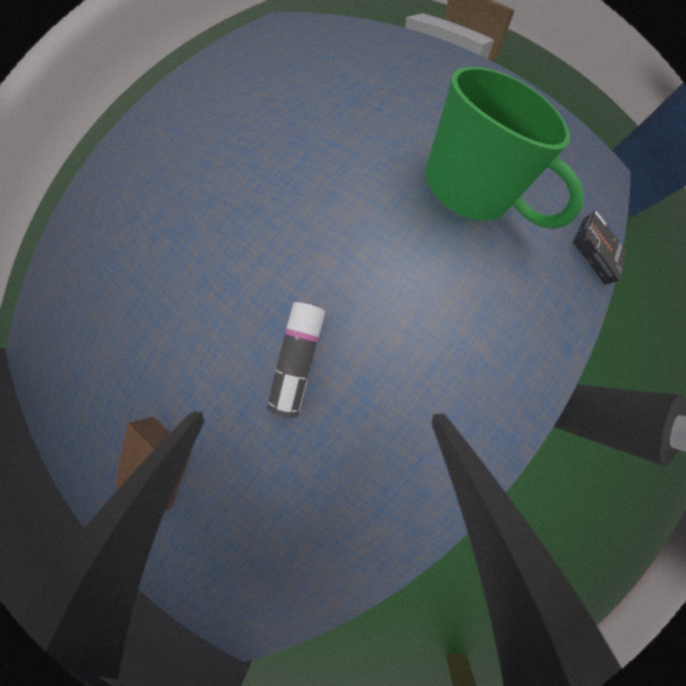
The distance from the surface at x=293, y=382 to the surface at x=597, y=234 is 27.8 centimetres.
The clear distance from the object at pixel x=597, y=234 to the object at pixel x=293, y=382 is 22.7 centimetres.
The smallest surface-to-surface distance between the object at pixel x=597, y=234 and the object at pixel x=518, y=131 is 5.3 centimetres.
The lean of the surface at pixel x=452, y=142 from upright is 0 degrees.
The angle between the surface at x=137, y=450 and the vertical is 90 degrees.
